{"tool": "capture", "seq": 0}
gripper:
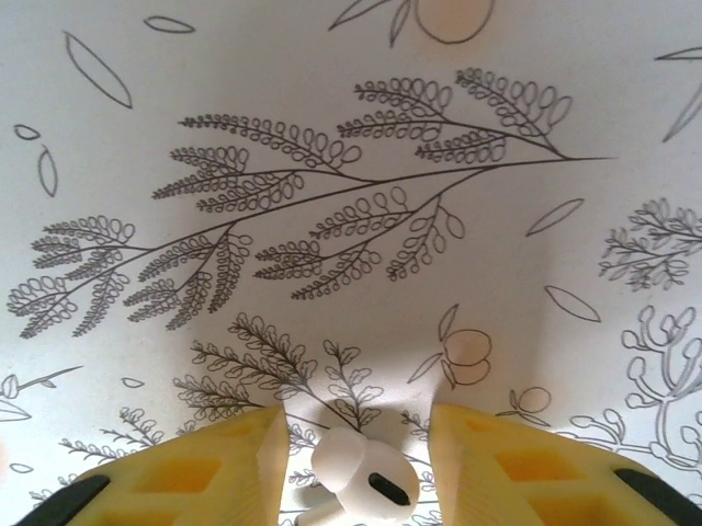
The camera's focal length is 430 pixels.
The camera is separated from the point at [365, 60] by 66 mm.
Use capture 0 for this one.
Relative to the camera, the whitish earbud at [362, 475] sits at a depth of 83 mm.
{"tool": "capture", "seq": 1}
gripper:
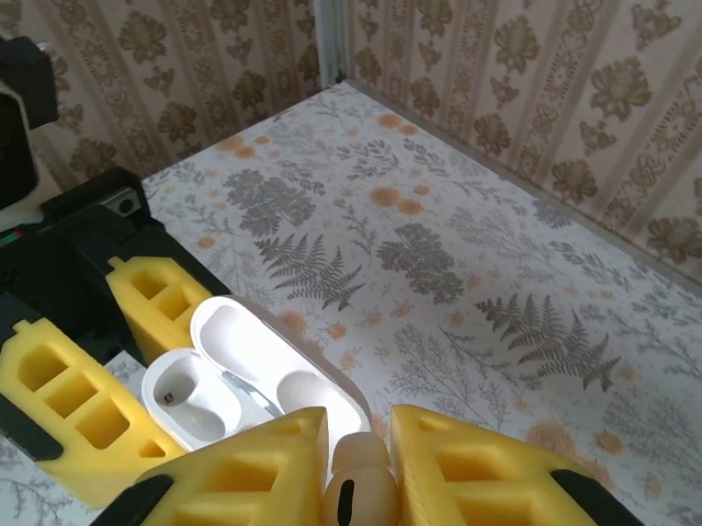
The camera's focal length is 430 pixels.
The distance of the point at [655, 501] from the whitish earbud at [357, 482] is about 432 mm.
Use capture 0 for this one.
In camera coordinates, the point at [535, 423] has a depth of 92 mm.
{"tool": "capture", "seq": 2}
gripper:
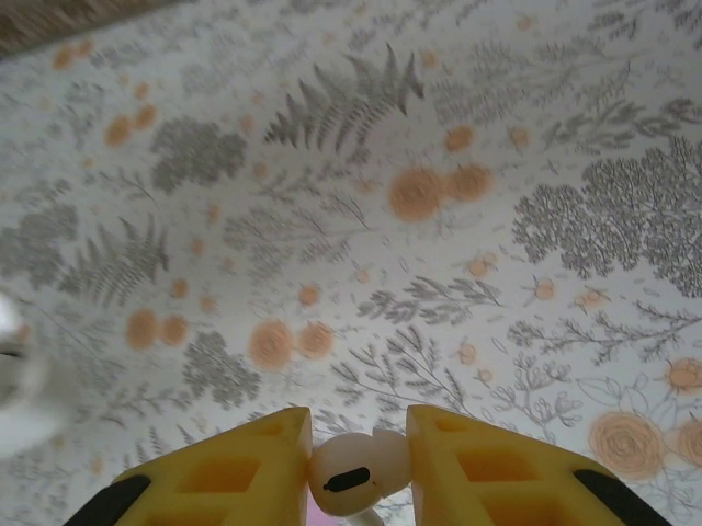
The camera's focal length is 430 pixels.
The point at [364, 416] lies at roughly 320 mm from the camera.
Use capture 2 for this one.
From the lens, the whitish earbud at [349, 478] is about 83 mm away.
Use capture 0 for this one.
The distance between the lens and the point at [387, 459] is 87 mm.
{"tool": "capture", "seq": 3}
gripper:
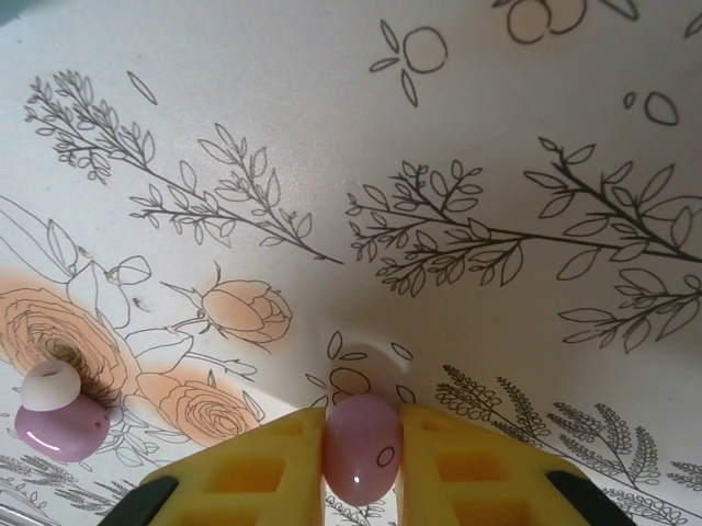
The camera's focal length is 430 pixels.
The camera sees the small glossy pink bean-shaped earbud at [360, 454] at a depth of 77 mm.
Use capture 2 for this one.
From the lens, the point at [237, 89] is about 439 mm away.
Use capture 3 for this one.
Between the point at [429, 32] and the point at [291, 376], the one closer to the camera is the point at [429, 32].
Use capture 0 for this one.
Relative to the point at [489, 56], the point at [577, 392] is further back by 23 mm.
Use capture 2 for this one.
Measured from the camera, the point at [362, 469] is 84 mm away.
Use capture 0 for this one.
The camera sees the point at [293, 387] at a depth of 89 mm.
